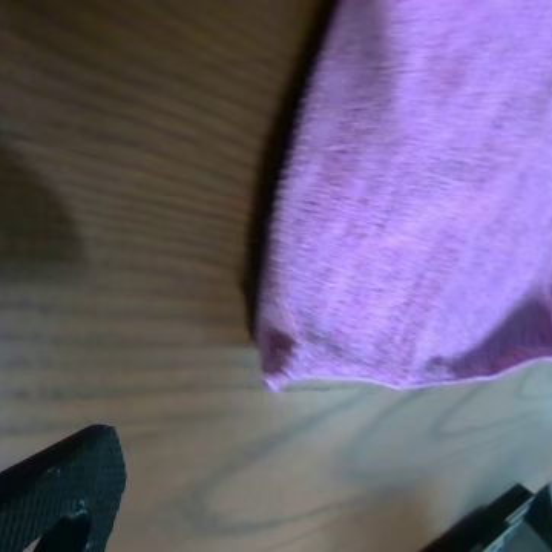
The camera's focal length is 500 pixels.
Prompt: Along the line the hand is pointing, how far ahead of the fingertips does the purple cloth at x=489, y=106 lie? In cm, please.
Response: approximately 15.5 cm

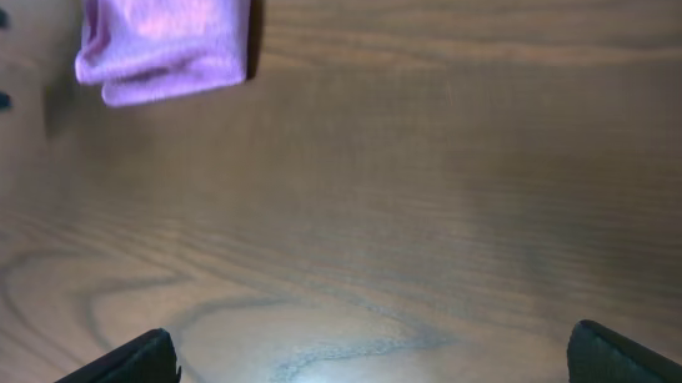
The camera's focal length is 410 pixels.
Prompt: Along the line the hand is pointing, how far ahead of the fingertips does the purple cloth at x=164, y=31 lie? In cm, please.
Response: approximately 29.5 cm

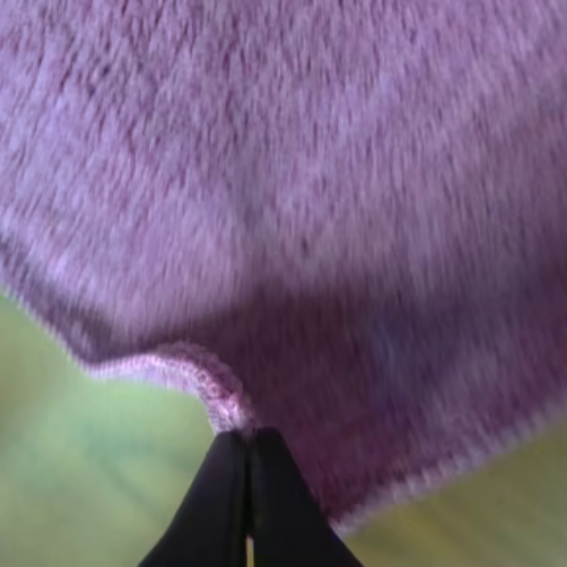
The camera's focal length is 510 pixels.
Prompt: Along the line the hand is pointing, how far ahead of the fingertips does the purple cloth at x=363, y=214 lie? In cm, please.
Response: approximately 3.7 cm

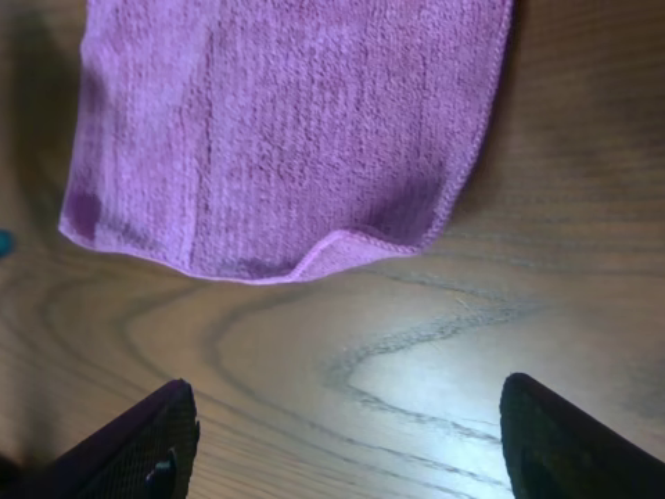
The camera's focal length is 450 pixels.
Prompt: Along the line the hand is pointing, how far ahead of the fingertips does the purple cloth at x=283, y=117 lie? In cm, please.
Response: approximately 17.7 cm

